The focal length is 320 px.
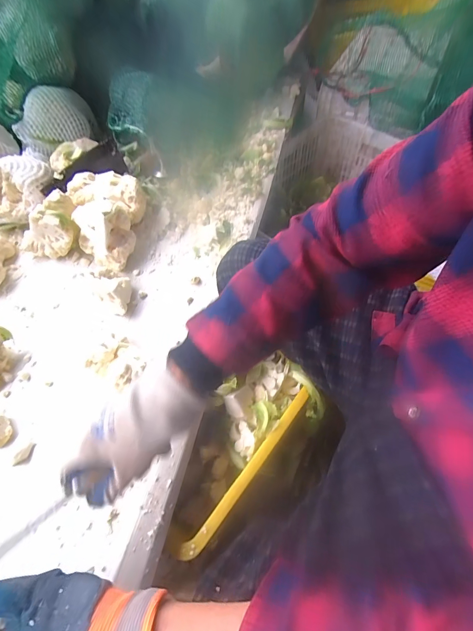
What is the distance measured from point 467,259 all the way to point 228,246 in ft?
1.55

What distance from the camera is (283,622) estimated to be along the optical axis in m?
0.25

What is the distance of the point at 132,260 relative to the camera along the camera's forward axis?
2.027 feet

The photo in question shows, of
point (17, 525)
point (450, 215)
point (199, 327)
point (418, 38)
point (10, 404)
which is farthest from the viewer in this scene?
point (418, 38)

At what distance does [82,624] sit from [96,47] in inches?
41.19

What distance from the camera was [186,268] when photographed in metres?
0.61

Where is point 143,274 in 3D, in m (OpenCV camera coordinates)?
(-0.177, -0.080, 0.601)

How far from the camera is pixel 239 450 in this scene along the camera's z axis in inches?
20.43

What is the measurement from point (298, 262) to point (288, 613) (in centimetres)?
28.4

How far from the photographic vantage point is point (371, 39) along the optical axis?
1.38m

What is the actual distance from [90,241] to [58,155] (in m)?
0.22

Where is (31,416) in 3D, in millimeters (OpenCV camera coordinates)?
(-300, 146, 461)

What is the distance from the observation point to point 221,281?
20.03 inches

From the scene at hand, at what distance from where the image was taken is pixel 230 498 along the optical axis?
464 millimetres

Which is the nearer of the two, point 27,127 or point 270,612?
point 270,612

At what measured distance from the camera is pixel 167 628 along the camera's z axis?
260 millimetres

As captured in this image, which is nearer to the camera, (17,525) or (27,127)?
(17,525)

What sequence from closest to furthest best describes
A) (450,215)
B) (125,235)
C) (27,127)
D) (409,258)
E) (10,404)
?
(450,215) → (409,258) → (10,404) → (125,235) → (27,127)

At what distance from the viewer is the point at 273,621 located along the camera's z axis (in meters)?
0.25

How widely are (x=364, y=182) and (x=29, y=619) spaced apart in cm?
48.0

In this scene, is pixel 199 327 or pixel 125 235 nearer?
pixel 199 327

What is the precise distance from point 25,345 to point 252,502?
1.759 feet

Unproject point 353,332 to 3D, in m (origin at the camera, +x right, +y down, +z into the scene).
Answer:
(0.160, 0.023, 0.437)
